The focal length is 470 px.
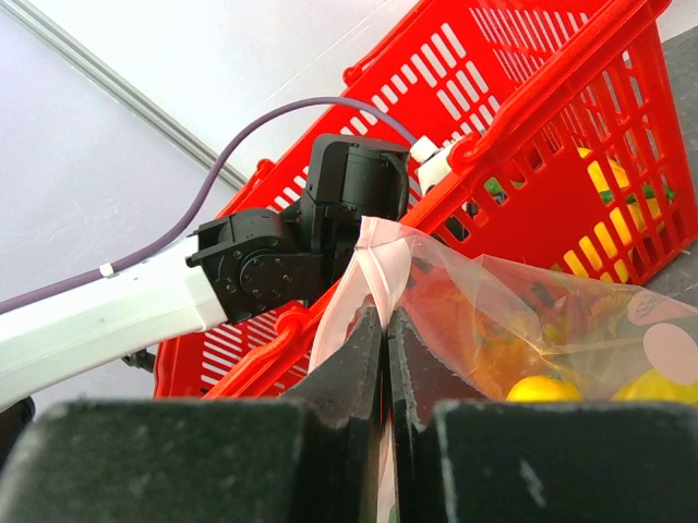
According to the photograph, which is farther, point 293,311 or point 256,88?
point 256,88

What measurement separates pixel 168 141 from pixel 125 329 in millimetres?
768

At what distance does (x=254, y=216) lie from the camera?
0.35 metres

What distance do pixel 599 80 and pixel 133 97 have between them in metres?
0.91

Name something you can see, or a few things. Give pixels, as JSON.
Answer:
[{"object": "pale zipper", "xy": [377, 262]}]

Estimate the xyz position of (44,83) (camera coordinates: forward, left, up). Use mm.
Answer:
(875, 533, 314)

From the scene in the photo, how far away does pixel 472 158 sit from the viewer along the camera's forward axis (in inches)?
10.07

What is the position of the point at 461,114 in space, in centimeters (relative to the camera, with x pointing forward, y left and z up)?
(56.1, -13.8, 17.8)

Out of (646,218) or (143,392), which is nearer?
(646,218)

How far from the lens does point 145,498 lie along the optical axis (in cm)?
3.1

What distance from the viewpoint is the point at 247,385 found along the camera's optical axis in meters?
0.30

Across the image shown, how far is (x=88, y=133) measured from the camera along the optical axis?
0.90 meters

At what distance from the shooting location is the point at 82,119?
2.959 ft

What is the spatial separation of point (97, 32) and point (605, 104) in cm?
89.4

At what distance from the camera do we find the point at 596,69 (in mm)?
252

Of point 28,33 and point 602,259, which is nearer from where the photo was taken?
point 602,259

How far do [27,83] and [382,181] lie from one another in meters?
0.82

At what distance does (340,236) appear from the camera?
34.8 centimetres
